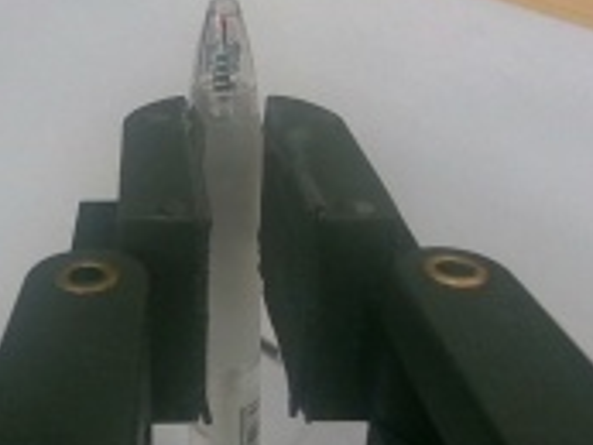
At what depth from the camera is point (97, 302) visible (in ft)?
0.23

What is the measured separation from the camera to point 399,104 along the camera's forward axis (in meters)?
0.28

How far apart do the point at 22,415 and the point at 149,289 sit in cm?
2.1

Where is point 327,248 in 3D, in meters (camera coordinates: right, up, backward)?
(0.003, -0.003, -0.080)

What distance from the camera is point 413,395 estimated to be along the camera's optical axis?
75mm

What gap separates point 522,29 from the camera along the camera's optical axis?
29.5 centimetres

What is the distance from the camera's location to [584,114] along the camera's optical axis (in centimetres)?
27.2

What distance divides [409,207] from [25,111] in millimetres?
155

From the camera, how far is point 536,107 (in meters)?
0.28

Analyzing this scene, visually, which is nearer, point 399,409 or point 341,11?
point 399,409

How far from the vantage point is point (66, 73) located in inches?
11.74

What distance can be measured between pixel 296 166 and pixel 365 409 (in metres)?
0.03

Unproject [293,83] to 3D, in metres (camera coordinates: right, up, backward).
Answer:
(-0.002, 0.053, -0.287)

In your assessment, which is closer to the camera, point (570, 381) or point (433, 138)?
point (570, 381)

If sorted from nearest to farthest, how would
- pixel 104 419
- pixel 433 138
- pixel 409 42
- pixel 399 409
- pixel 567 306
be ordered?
pixel 104 419 → pixel 399 409 → pixel 567 306 → pixel 433 138 → pixel 409 42

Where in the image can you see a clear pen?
(231, 272)

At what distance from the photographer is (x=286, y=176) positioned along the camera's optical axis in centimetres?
8.9

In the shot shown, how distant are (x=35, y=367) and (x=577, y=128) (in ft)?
0.80
